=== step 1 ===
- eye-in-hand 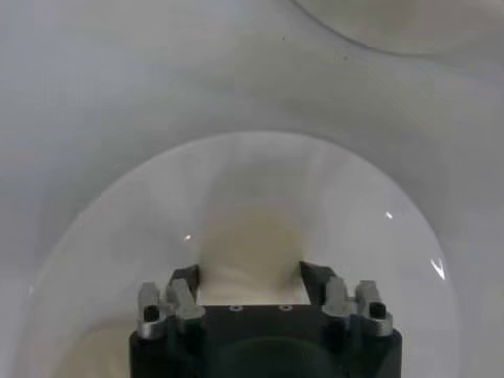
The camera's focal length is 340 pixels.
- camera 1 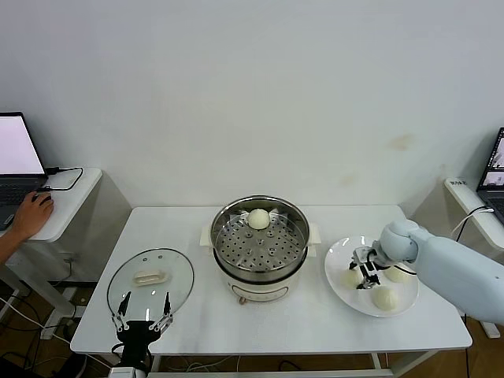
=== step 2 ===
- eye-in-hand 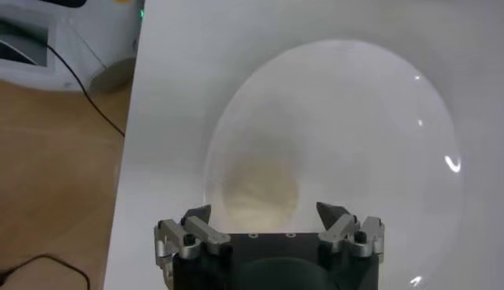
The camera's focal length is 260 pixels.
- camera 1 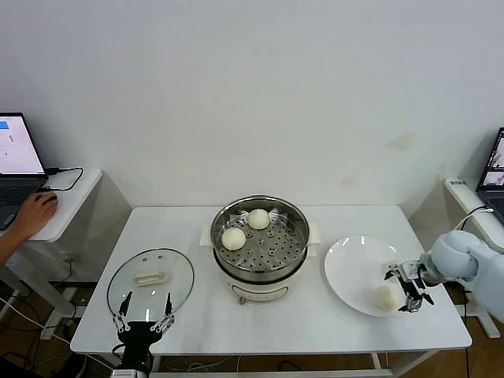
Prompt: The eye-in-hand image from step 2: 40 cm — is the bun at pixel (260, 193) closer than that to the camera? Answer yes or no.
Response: Yes.

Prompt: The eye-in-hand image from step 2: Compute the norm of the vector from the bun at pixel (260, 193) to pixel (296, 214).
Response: 5.0 cm.

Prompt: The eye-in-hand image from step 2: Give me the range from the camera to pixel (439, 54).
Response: 33.3 cm.

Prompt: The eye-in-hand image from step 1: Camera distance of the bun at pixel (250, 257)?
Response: 25.2 cm.

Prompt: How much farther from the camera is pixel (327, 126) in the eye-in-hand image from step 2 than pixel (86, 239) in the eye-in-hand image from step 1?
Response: 10.1 cm.

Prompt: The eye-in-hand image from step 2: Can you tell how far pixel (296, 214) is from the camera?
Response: 29.7 cm.

